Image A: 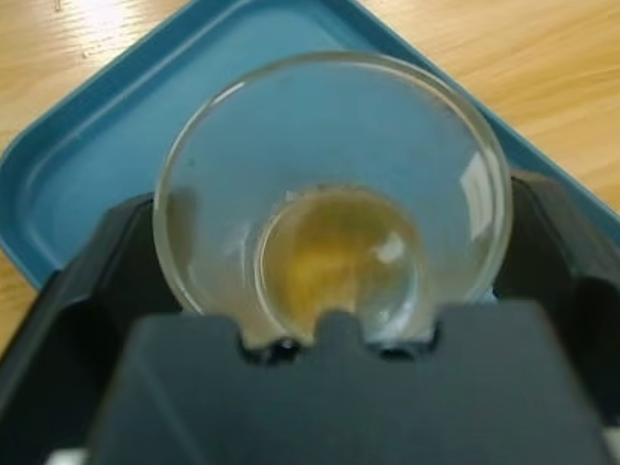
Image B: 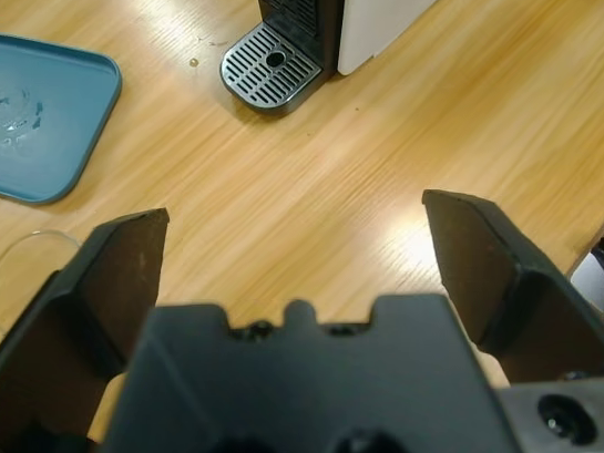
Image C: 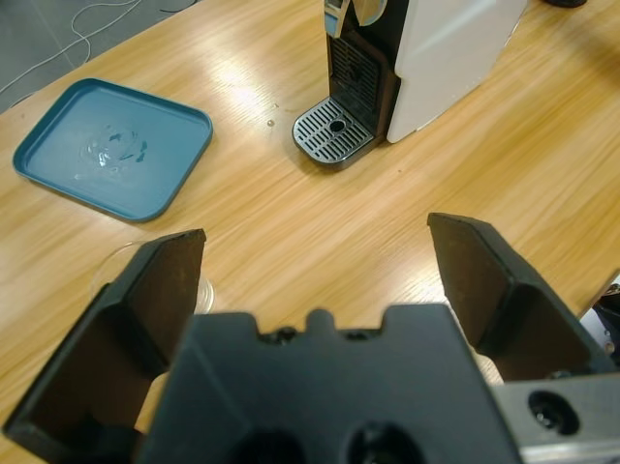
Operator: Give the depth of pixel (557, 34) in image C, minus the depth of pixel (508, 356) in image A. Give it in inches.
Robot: 14.5 inches
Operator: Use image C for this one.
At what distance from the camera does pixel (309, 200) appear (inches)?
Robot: 13.6 inches
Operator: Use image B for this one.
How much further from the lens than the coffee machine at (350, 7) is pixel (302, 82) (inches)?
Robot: 2.1 inches
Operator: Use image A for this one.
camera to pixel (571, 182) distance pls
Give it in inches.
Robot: 6.8 inches
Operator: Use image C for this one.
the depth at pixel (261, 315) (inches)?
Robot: 11.9 inches
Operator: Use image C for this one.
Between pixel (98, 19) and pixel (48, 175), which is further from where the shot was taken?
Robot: Pixel (98, 19)
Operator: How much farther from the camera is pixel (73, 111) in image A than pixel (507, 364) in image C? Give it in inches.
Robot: 3.9 inches
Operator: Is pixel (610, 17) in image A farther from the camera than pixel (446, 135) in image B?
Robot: No
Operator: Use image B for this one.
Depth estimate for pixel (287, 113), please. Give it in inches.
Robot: 13.0 inches
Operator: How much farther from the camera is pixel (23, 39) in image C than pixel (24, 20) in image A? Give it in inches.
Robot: 55.3 inches
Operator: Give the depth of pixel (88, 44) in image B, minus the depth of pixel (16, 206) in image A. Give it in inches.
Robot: 7.1 inches
